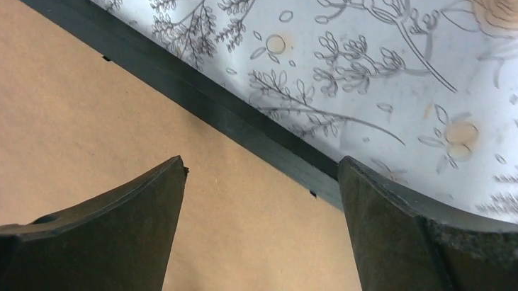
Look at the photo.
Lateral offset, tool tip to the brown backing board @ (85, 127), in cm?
11.5cm to the left
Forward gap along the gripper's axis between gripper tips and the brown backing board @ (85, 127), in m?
0.044m
